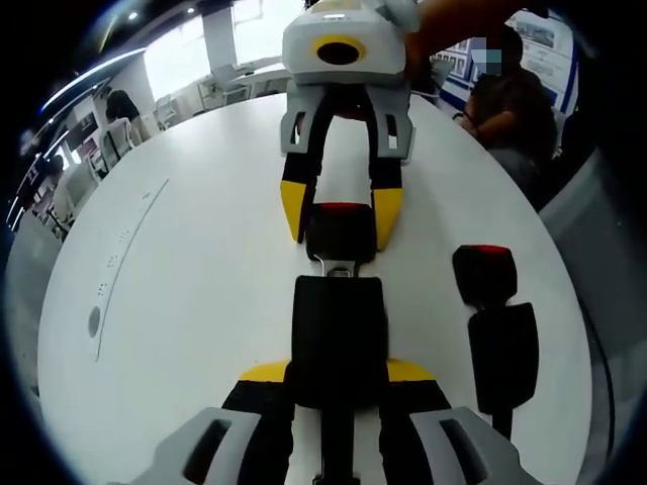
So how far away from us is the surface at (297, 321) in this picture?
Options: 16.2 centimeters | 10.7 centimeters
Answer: 10.7 centimeters
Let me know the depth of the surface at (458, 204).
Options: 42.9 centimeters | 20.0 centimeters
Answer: 20.0 centimeters
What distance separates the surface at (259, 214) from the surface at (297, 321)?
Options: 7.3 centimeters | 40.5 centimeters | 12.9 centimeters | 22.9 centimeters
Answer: 12.9 centimeters
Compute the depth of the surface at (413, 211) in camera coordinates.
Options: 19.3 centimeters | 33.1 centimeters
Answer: 19.3 centimeters
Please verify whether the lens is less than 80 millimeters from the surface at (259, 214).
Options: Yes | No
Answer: No
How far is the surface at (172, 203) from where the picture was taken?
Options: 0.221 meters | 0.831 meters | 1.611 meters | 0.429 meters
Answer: 0.221 meters
